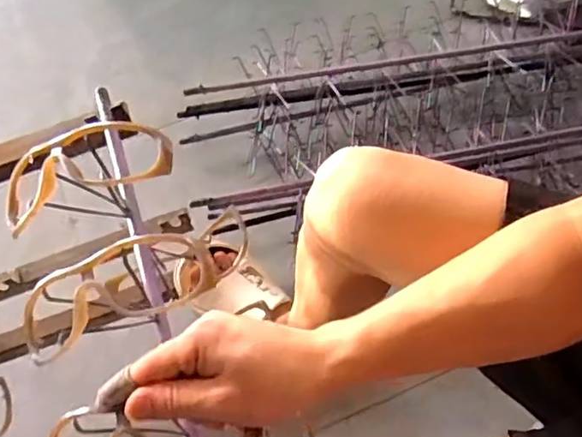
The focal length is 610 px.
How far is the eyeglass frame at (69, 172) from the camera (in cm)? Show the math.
Endpoints: (5, 208), (170, 141)
Real span ≈ 12.9 cm
Span in pixels = √((170 - 5)² + (208 - 141)²) = 178 px
Distance = focal length · real span / span in pixels = 610 · 12.9 / 178 = 44.2 cm
